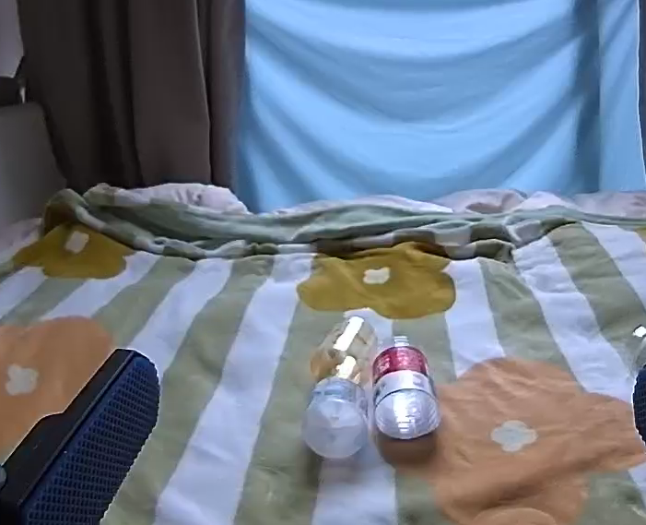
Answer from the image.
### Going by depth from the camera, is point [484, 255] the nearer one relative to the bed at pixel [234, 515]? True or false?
False

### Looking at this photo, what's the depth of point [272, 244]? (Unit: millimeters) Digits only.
1028

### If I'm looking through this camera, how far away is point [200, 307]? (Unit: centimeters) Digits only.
83.1

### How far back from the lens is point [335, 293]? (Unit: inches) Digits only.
34.4

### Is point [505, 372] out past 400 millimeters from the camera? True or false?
True

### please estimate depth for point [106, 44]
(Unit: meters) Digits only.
1.163

